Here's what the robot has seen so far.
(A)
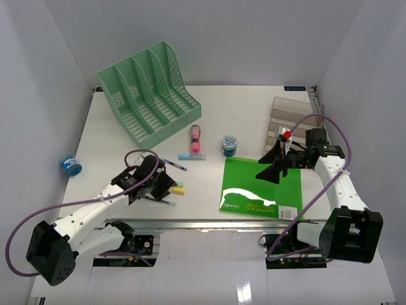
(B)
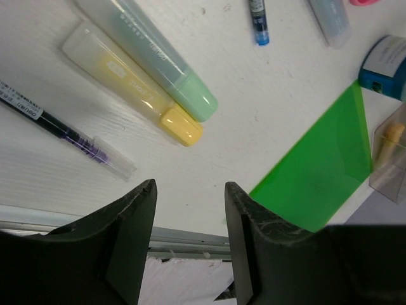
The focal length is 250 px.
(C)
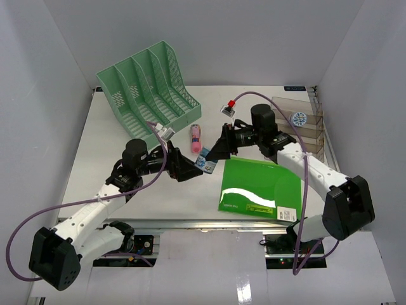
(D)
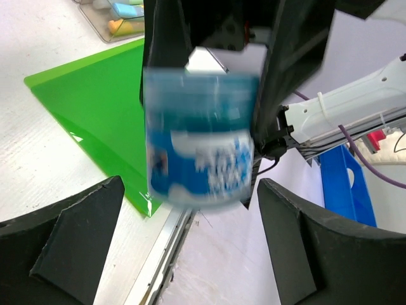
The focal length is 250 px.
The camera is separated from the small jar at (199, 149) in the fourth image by 12 centimeters.
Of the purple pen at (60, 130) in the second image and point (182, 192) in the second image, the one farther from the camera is point (182, 192) in the second image.
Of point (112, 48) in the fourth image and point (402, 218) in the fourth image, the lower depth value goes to point (112, 48) in the fourth image.
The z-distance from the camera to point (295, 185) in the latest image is 73 centimeters.
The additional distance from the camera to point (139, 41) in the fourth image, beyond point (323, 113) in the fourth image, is 7 centimeters.
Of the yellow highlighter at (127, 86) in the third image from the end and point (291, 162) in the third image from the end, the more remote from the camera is point (291, 162) in the third image from the end.
